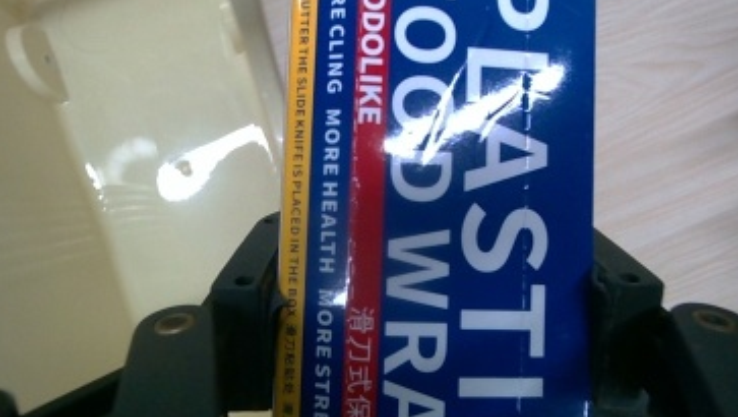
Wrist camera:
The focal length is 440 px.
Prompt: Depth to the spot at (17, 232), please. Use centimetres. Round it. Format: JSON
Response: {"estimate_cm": 24}

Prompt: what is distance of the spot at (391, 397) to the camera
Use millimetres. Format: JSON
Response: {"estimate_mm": 75}

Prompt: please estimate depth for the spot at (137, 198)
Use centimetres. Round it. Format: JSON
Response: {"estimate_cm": 32}

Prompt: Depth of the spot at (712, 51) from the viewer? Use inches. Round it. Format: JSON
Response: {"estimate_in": 15}

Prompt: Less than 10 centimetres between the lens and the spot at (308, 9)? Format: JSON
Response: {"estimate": true}

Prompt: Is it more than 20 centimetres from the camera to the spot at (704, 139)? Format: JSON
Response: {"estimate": true}

